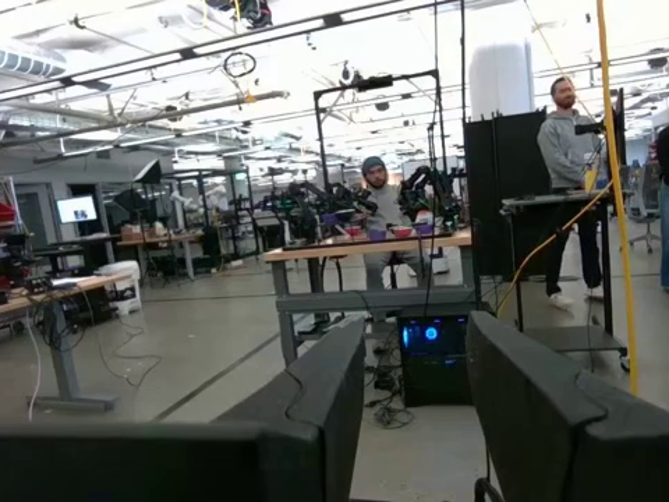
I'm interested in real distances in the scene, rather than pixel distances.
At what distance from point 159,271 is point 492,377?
617.9cm

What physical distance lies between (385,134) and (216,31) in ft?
5.840

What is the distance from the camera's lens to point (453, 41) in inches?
160.91

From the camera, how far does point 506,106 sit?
396.9 centimetres

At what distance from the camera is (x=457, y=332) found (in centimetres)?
214.8

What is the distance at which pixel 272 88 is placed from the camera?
17.211 feet

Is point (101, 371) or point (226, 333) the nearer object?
point (101, 371)

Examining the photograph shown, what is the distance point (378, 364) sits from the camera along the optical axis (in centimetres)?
282.0

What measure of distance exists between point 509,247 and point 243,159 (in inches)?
148.89

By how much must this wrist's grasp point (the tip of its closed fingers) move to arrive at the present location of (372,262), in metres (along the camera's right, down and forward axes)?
(0.207, 0.050, 2.516)

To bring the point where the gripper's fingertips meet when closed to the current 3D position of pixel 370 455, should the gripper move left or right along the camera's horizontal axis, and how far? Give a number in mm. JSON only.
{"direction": "right", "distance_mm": 135}

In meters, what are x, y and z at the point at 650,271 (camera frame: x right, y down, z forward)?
(2.949, 0.189, 3.994)

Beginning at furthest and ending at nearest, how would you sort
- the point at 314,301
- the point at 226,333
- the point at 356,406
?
the point at 226,333 > the point at 314,301 > the point at 356,406

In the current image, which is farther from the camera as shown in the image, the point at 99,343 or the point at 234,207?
the point at 234,207

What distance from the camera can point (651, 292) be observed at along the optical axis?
3398mm

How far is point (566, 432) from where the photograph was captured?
0.194 ft

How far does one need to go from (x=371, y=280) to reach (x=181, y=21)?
3.038 meters

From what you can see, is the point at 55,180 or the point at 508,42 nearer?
the point at 508,42

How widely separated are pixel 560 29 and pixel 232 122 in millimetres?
3670

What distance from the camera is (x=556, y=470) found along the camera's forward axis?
0.062 m

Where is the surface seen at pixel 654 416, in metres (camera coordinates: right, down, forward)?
(0.043, 0.022, 0.057)

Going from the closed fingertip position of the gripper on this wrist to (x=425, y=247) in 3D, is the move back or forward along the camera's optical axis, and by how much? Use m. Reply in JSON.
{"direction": "forward", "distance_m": 2.025}

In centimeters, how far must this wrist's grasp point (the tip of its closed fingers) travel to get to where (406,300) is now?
225.5

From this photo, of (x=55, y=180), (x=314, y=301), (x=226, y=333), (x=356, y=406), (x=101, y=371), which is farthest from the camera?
(x=55, y=180)

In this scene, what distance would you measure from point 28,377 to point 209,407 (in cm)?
164.7

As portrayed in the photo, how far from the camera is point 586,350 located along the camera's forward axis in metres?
2.219

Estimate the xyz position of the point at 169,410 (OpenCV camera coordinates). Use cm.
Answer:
(-93.1, 90.6, 262.3)
